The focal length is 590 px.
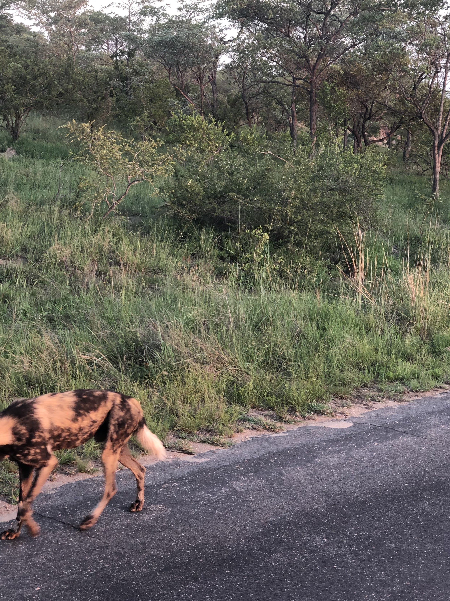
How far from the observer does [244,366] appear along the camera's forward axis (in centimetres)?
565

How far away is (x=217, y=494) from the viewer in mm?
3670

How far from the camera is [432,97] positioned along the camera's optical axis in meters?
17.6

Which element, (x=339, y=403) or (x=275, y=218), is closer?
(x=339, y=403)

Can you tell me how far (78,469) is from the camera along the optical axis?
394 centimetres

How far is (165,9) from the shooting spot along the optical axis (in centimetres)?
3084

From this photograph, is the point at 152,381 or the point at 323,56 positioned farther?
the point at 323,56

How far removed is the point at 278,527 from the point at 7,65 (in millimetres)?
16043

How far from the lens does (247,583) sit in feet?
9.25

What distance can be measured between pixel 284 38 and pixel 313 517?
1812 centimetres

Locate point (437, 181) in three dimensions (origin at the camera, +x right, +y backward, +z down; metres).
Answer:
(5.90, -16.42, -3.31)

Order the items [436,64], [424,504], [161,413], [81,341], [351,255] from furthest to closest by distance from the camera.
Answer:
[436,64] → [351,255] → [81,341] → [161,413] → [424,504]

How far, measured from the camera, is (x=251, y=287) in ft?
27.9

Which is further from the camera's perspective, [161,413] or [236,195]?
[236,195]

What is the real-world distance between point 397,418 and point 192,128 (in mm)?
11711

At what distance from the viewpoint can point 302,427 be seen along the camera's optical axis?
488 cm

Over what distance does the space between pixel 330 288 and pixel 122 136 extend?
10364 millimetres

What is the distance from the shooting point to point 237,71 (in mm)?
21313

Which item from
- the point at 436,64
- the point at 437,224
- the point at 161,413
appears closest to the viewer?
the point at 161,413

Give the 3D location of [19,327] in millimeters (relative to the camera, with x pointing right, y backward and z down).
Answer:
(-2144, -6076, 285)

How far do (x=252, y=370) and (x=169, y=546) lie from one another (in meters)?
2.62

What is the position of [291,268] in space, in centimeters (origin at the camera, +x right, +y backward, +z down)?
(107, -954, -51)

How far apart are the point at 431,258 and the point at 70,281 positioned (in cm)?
684
